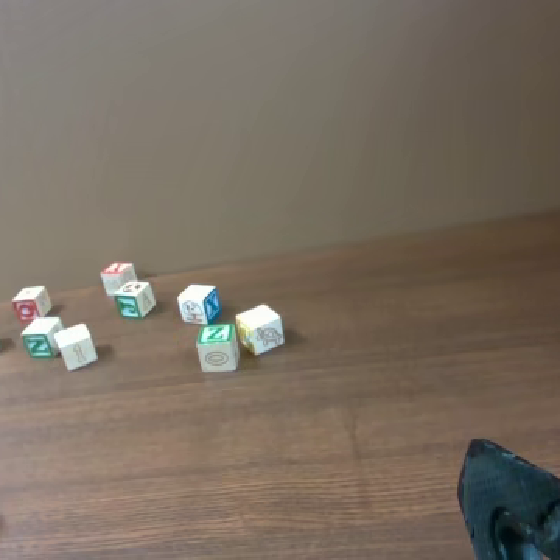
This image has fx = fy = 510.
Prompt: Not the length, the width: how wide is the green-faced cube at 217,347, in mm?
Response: Measured across, the green-faced cube at 217,347 comes to 35mm.

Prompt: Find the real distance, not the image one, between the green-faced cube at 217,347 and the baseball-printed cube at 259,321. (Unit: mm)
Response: From the green-faced cube at 217,347 to the baseball-printed cube at 259,321 it is 46mm.

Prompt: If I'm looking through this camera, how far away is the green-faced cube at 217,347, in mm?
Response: The distance from the camera to the green-faced cube at 217,347 is 430mm.

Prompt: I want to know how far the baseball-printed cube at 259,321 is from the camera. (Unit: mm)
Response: The baseball-printed cube at 259,321 has a depth from the camera of 446mm.

